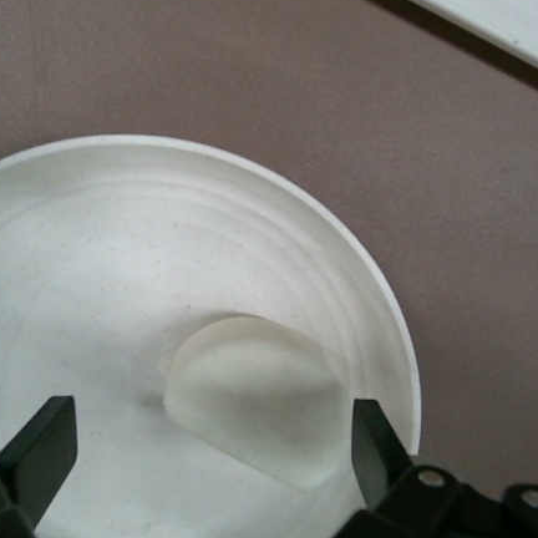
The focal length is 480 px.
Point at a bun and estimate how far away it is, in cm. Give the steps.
Position in the image: (253, 401)
Edge pixels: (232, 456), (298, 332)
Size in the image = √((298 - 232)² + (456 - 332)²) = 140 px
Actual size ≈ 4.8 cm
Distance from the camera = focal length · actual size / size in the image = 480 · 4.8 / 140 = 16.5 cm
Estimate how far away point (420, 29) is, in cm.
17.6
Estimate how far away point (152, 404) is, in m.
0.182
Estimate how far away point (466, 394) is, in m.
0.193
